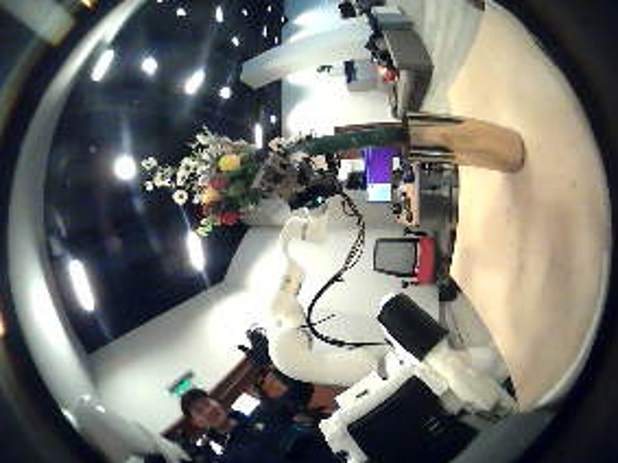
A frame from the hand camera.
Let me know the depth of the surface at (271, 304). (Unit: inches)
about 19.7 in

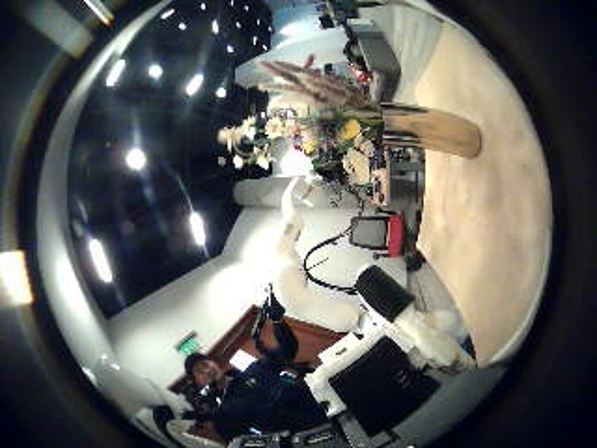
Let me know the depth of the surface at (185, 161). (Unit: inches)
about 82.9 in

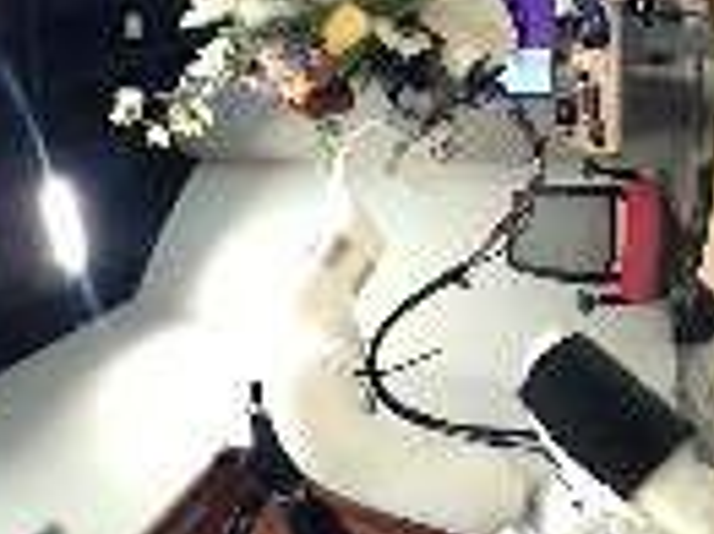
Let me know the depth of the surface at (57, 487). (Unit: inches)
about 55.7 in

